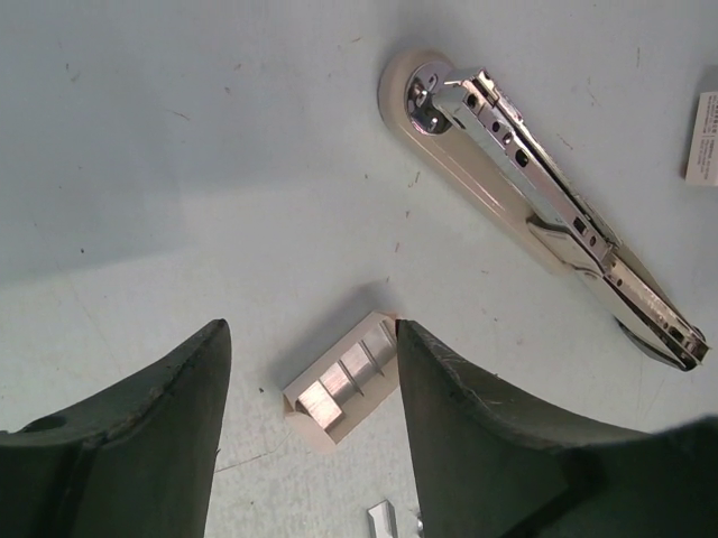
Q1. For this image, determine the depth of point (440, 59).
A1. 20 centimeters

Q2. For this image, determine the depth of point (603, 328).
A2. 32 centimeters

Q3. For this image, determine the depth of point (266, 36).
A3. 17 centimeters

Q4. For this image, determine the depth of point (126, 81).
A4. 15 centimeters

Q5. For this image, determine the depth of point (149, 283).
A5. 16 centimeters

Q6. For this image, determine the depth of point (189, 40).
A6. 15 centimeters

